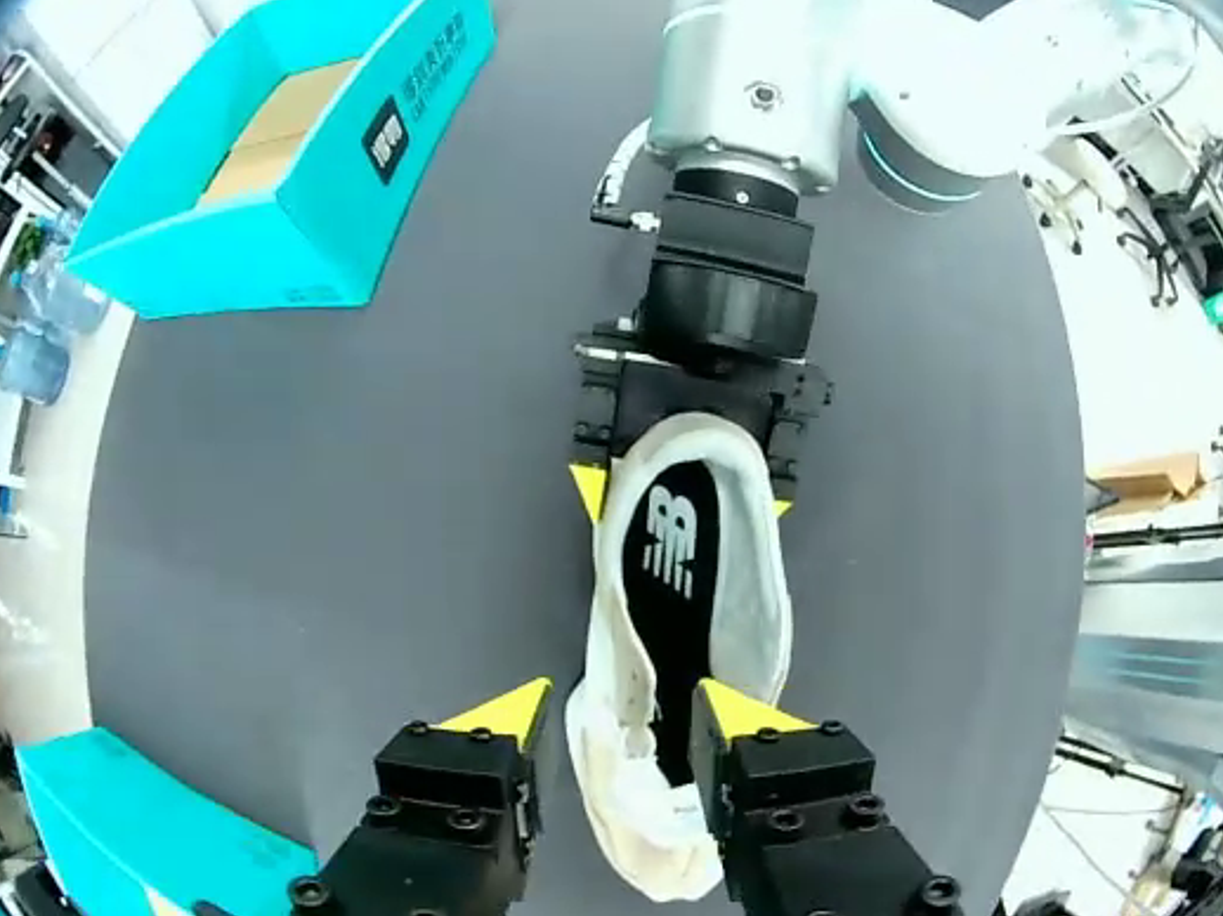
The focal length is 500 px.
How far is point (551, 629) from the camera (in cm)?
29.7
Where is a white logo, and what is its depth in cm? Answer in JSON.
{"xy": [669, 515], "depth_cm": 26.8}
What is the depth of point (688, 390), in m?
0.248
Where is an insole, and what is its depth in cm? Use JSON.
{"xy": [669, 563], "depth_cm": 26.8}
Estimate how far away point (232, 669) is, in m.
0.273
